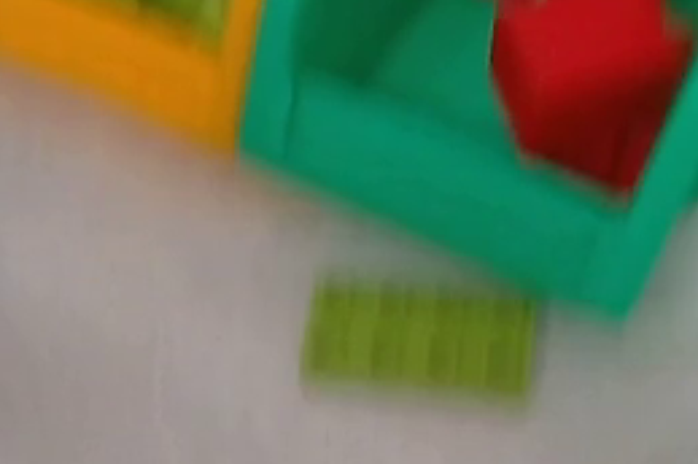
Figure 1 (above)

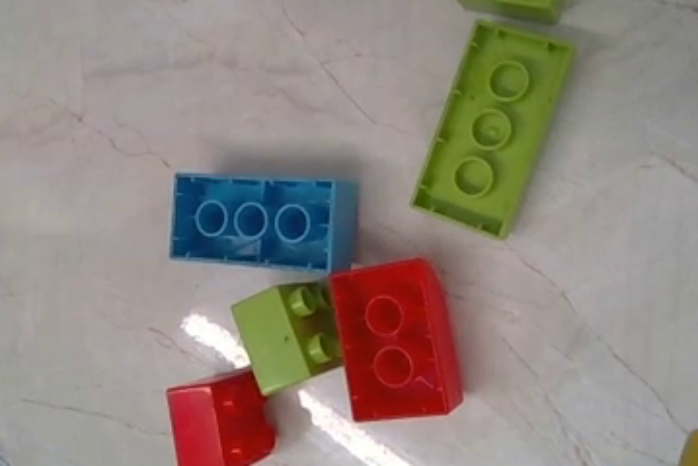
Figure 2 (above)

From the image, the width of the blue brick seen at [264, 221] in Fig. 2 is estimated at three centimetres.
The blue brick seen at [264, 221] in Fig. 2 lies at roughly twenty-seven centimetres from the camera.
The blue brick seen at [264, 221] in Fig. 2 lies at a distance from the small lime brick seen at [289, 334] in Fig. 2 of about five centimetres.
